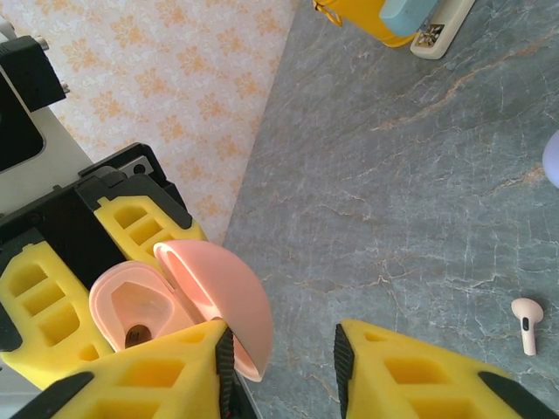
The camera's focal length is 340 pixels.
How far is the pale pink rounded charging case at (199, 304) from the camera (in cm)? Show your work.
Actual size ≈ 4.9 cm
Edges: (96, 281), (271, 320)
Size in pixels = √((271 − 96)² + (320 − 281)²) = 179 px
Depth = focal length × actual size ÷ size in pixels = 340 × 4.9 ÷ 179 = 9.3 cm
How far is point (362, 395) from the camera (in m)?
0.066
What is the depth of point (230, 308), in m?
0.086
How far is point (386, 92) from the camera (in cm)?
38.1
